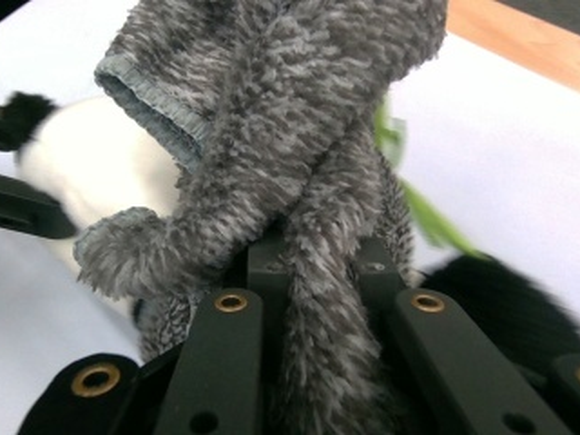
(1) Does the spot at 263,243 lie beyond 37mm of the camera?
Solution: Yes
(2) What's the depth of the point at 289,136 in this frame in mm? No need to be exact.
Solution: About 85mm
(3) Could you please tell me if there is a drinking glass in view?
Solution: No, there is no drinking glass in view.
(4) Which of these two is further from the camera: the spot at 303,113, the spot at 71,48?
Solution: The spot at 71,48
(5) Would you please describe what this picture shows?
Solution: A dark gripper is holding a fuzzy grey plush item above a white surface, with a black-and-white plush toy and something thin and green behind it.
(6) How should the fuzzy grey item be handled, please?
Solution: Hold it gently but securely, since it is soft and floppy and could slip or get pinched.
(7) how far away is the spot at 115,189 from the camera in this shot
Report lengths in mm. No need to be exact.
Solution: About 164mm
